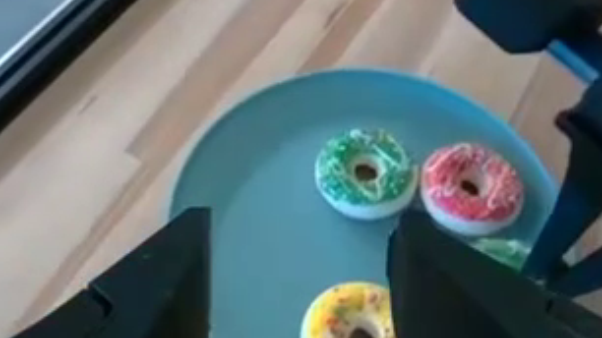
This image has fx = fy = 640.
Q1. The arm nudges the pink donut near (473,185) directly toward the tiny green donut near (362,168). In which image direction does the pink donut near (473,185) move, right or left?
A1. Left.

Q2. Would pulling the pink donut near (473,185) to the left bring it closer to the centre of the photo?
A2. Yes.

